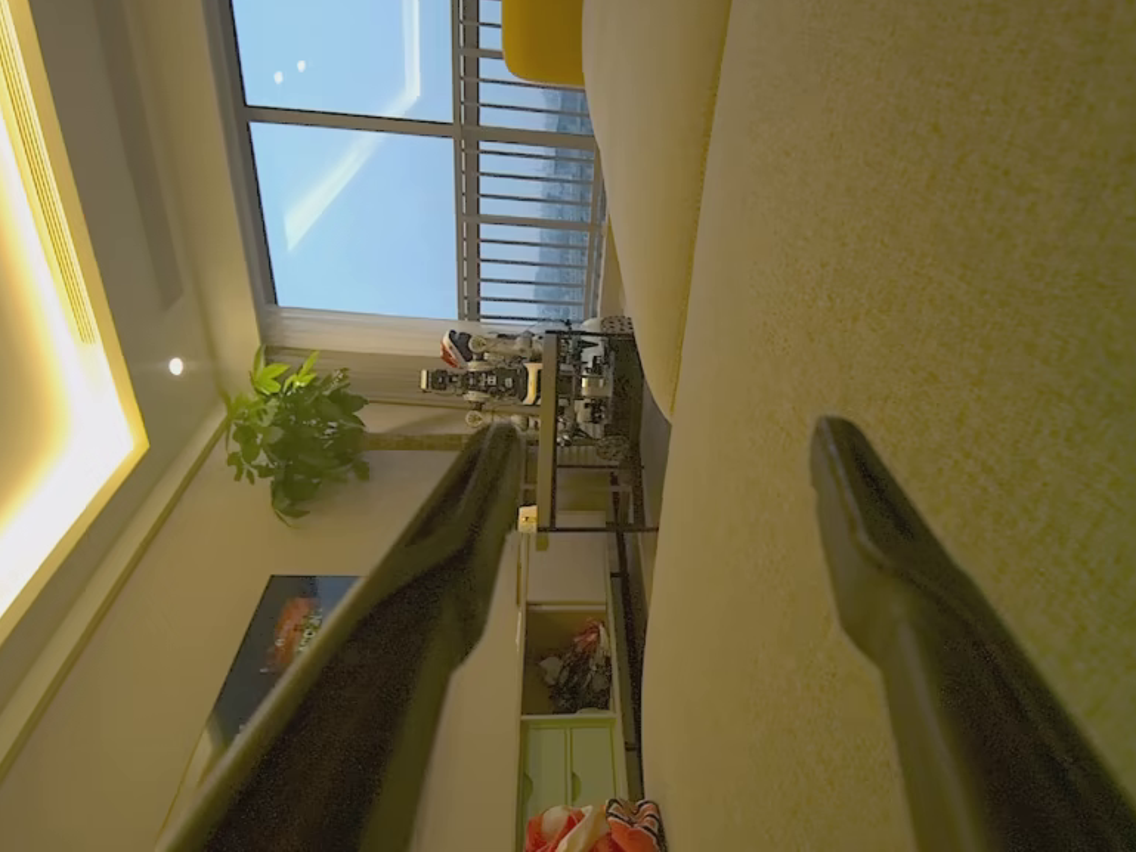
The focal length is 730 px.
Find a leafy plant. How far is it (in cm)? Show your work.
Position in the image: (294, 428)
Opposite edges: (293, 371), (299, 515)
Span in the image = sqrt((299 - 293)**2 + (515 - 371)**2) = 144 px
True span ~ 75.3 cm
Distance = focal length * true span / span in the image = 730 * 75.3 / 144 = 381.7 cm
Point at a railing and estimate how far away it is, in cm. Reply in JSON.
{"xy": [531, 200], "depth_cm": 432.7}
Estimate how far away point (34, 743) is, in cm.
253.3
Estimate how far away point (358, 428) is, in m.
3.882
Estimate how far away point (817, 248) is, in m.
0.240
